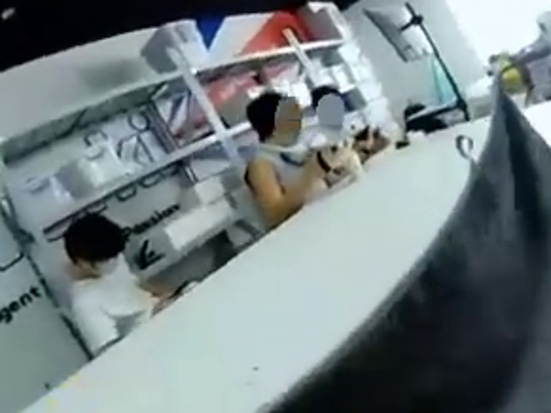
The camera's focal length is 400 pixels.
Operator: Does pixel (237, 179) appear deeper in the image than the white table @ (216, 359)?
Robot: Yes.
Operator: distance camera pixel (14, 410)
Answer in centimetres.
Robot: 207.7cm.
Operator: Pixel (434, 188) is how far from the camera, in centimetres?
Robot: 114.0cm.
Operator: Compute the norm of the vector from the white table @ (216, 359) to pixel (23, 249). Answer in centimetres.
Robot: 251.7cm.
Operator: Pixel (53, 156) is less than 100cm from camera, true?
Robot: No.
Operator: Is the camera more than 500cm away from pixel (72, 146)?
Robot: No.
